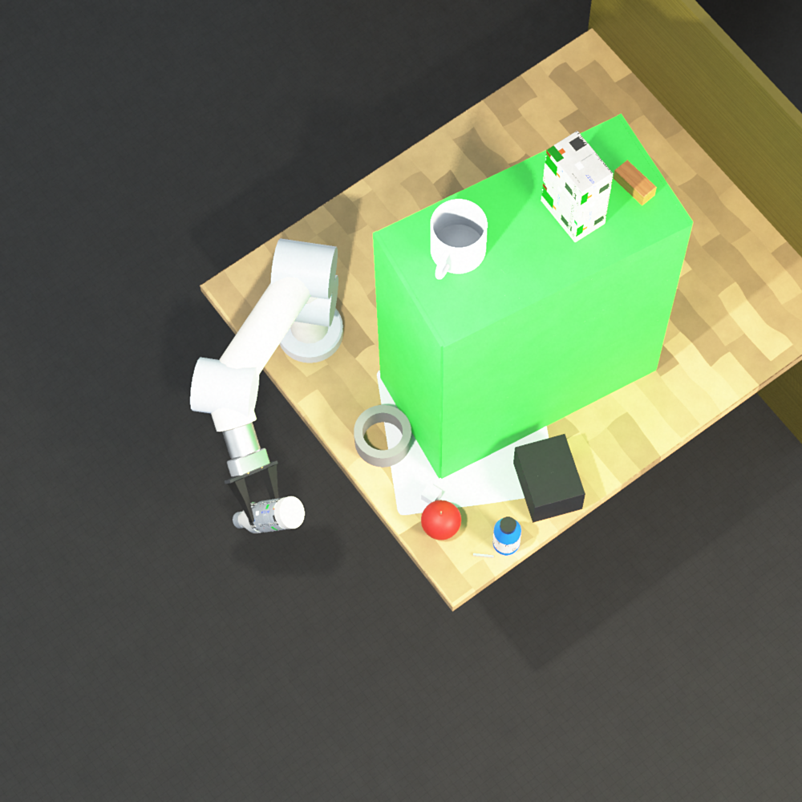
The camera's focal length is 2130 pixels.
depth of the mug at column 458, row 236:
3.52 metres
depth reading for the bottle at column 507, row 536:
3.87 metres
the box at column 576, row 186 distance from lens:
3.36 metres
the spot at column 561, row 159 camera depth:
3.38 metres
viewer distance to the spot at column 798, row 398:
4.61 metres
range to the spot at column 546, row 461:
3.93 metres
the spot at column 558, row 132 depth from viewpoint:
4.29 metres
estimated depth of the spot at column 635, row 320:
3.79 metres
